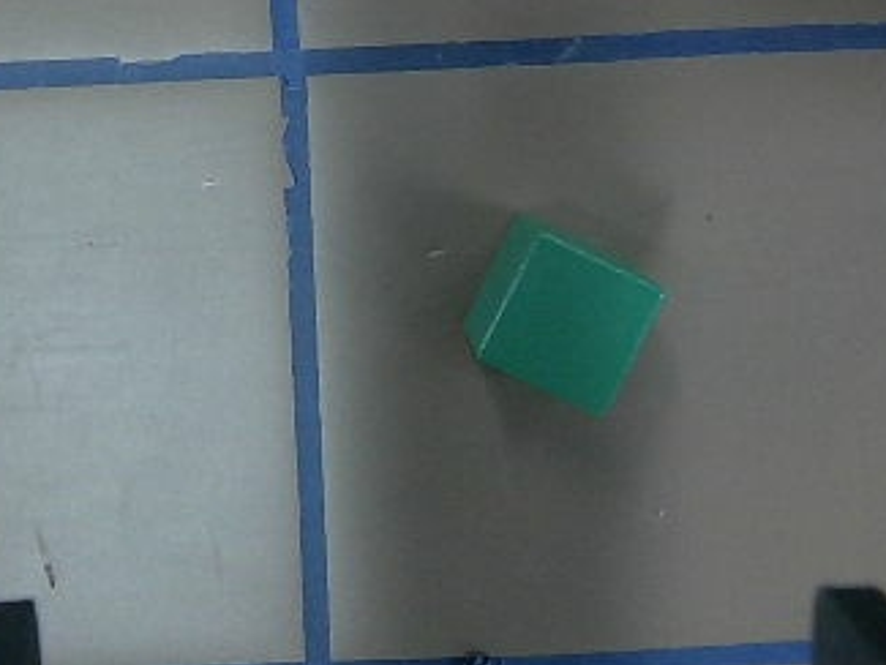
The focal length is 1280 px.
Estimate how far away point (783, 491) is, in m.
0.50
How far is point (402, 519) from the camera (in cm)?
50.8
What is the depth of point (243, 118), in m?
0.48
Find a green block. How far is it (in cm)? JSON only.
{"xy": [562, 320], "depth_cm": 44.2}
